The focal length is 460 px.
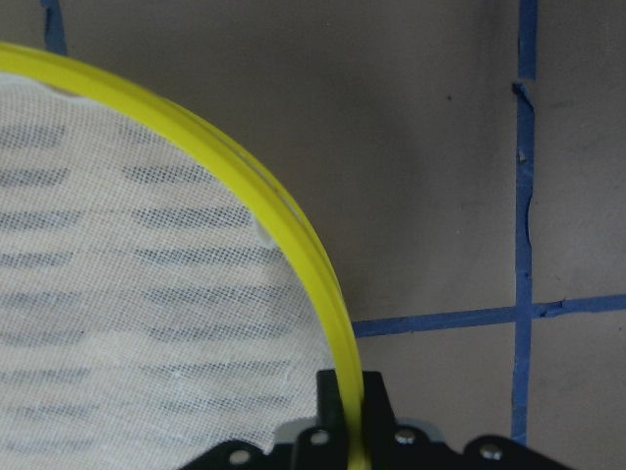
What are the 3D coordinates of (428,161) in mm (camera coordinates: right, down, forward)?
(62, -39, 246)

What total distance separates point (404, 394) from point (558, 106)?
184 mm

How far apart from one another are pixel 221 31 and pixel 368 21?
0.07 meters

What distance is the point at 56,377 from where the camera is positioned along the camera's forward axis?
181mm

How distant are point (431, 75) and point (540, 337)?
16.6 cm

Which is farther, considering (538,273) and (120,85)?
(538,273)

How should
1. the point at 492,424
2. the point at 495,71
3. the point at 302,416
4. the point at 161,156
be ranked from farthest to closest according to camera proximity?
1. the point at 492,424
2. the point at 495,71
3. the point at 302,416
4. the point at 161,156

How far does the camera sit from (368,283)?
257mm

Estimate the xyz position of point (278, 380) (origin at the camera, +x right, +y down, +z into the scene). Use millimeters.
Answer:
(-13, 56, 176)

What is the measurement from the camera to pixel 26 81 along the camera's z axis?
134 mm

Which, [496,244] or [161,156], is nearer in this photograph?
[161,156]

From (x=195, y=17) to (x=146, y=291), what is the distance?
0.14 metres

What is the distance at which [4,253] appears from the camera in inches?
6.62

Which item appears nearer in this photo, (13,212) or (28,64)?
(28,64)

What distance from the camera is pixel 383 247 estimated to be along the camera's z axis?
25.4 centimetres

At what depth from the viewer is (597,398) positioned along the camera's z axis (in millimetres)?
284

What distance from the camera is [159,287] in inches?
6.79

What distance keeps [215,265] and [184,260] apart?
1.2 cm

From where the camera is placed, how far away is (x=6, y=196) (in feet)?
0.53

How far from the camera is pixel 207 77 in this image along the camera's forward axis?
229 millimetres

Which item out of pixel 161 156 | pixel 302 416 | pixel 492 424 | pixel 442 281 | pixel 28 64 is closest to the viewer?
pixel 28 64

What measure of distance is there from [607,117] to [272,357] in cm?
22.1

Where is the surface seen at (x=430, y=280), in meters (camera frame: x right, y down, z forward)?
(0.067, 0.026, 0.260)
